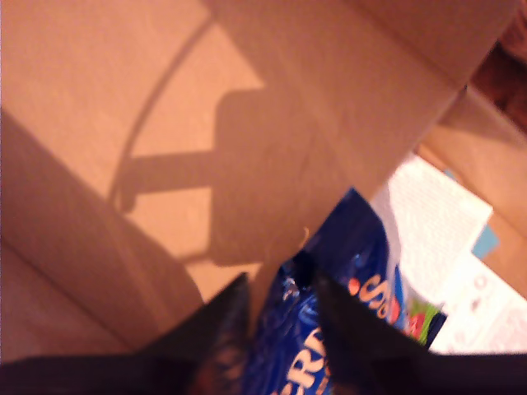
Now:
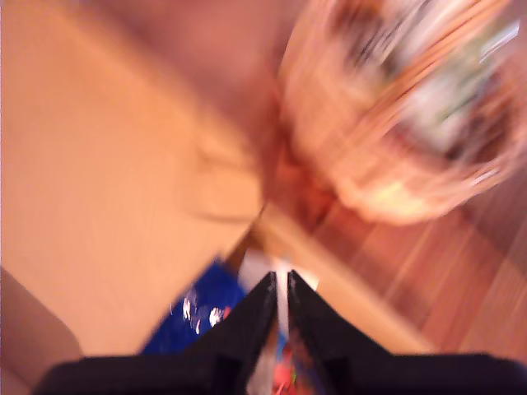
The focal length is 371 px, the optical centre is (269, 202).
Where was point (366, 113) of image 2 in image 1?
out of view
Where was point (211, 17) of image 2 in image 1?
out of view
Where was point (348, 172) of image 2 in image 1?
out of view
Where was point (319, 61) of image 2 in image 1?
out of view
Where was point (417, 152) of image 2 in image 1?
out of view
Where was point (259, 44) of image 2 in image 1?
out of view
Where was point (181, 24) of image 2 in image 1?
out of view
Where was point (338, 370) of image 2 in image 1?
on the gripper
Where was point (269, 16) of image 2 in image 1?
out of view
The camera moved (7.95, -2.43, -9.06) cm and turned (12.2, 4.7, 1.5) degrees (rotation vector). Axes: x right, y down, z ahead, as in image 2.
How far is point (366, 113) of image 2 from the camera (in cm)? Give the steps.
Same point in image 1: out of view, so can't triangulate
Depth ≈ 26.6 cm
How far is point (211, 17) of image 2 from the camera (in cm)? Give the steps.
Same point in image 1: out of view, so can't triangulate
Depth ≈ 38.5 cm
